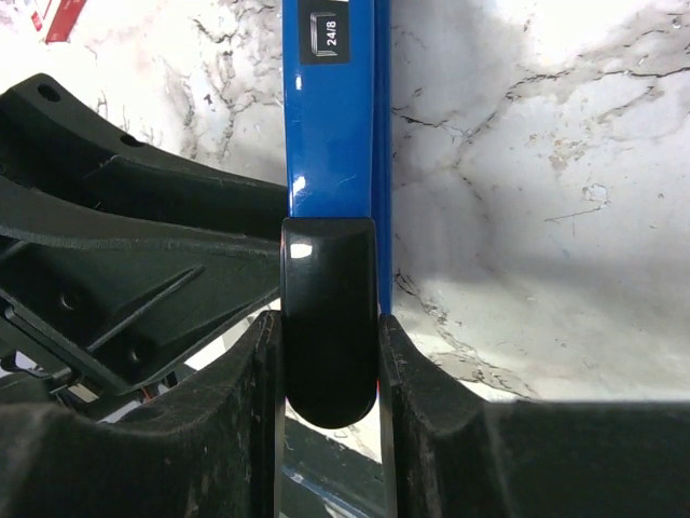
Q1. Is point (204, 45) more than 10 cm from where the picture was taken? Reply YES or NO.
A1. YES

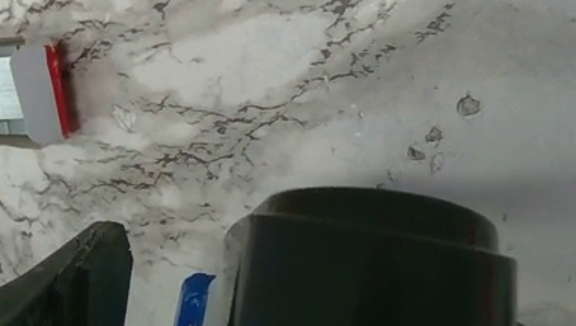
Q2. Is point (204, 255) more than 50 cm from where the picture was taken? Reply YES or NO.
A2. NO

